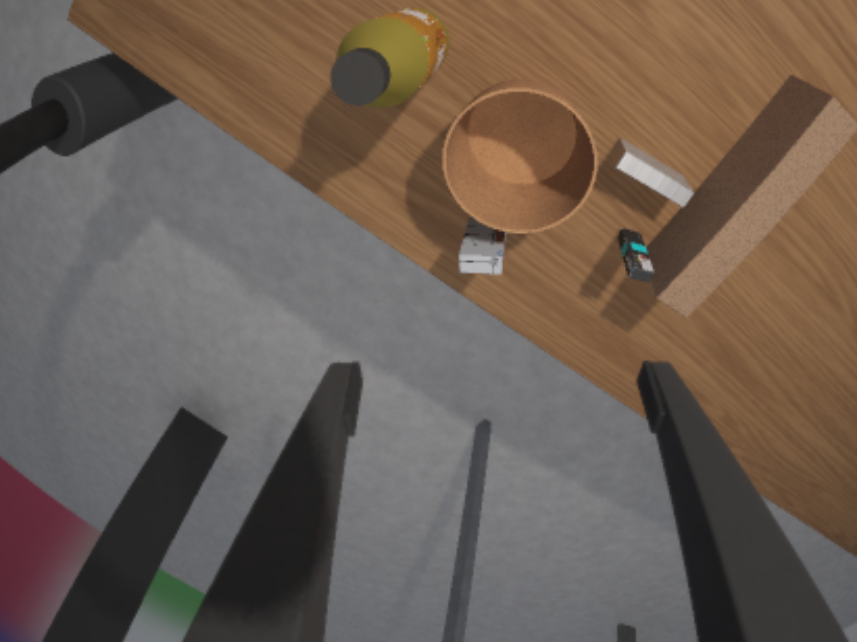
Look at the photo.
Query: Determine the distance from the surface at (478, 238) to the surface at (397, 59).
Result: 17.7 cm
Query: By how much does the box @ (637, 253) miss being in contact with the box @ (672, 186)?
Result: 4.8 cm
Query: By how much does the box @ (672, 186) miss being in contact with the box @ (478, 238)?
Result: 10.3 cm
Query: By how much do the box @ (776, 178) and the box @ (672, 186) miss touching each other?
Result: 1.6 cm
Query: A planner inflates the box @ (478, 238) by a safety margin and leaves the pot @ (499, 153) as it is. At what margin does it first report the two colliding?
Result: 2.3 cm
